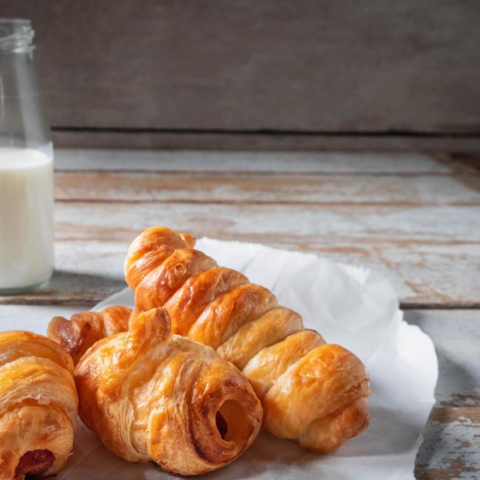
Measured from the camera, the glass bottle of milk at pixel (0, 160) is 594 millimetres away.
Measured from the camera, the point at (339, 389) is 451 millimetres away.
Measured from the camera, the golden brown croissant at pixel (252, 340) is 474 millimetres away.
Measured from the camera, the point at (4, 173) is 587 millimetres away.
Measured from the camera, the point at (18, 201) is 595 millimetres away.
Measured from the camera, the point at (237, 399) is 444 millimetres away.
